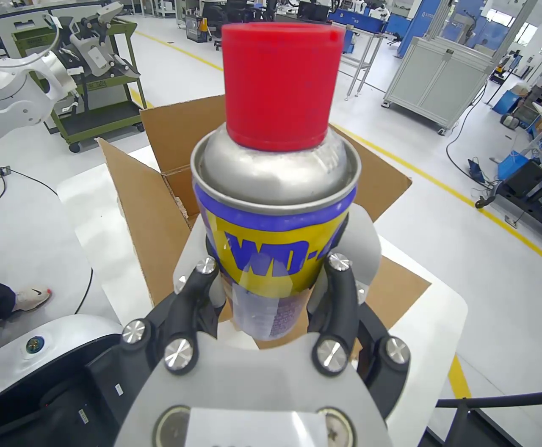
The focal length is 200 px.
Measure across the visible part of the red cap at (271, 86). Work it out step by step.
Real size ≈ 3.2 cm
Endpoints: (225, 86), (334, 88)
Size in pixels = √((334 − 225)² + (88 − 86)²) = 109 px
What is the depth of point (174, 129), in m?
0.35
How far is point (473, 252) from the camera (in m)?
1.37
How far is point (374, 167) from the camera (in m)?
0.31
